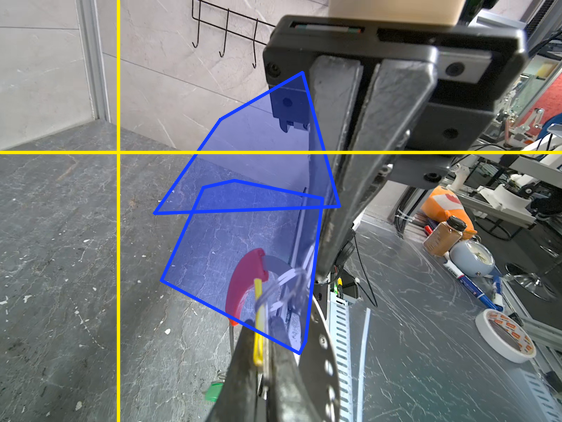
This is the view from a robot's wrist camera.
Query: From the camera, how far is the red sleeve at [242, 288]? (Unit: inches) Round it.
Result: 6
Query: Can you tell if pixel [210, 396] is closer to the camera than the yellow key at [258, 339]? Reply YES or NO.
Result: NO
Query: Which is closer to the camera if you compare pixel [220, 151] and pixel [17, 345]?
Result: pixel [17, 345]
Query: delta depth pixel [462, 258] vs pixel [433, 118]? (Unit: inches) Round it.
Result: 21
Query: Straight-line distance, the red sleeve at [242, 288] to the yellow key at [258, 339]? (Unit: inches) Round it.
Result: 3
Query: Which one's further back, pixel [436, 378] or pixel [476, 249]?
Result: pixel [476, 249]
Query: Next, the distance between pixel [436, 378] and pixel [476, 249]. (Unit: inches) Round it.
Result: 14
